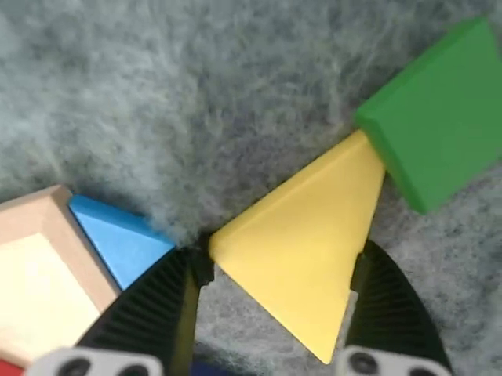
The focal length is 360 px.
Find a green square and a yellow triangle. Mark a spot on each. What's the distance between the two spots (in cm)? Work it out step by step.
Green square: at (433, 123), depth: about 8.6 cm
Yellow triangle: at (290, 250), depth: about 10.6 cm
Gap in the image plane: about 4.7 cm
Depth gap = 10.6 - 8.6 = 2.0 cm
Distance = sqrt(gap in the image plane^2 + depth gap^2) = sqrt(4.7^2 + 2.0^2) = 5.1 cm
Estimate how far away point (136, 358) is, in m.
0.07
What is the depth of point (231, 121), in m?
0.10
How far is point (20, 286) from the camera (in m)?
0.12
